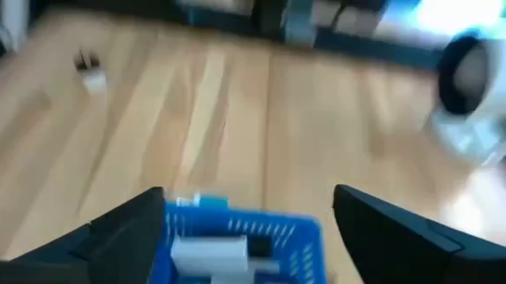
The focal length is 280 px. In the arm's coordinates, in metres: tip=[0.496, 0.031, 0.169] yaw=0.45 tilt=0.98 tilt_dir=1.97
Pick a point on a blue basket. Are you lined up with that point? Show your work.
Blue basket: pixel (190, 221)
Where the gripper would land if lowered vertically: (229, 280)
Error right in the picture ≈ -0.034 m
Error up in the picture ≈ 0.044 m
Picture right, in the arm's axes = (cos(yaw), sin(yaw)) = (cos(0.45), sin(0.45)) = (0.900, 0.435)
Picture up, in the arm's axes = (-sin(yaw), cos(yaw)) = (-0.435, 0.900)
Move = error right · picture right + error up · picture up = -0.034 · (0.900, 0.435) + 0.044 · (-0.435, 0.900) = (-0.050, 0.025) m
Target = tip + move = (0.496, 0.031) + (-0.050, 0.025) = (0.446, 0.056) m
Length of the move = √((-0.050)² + 0.025²) = 0.056 m
Lined up (within 0.02 m)? 0.056 ≥ 0.02, so no
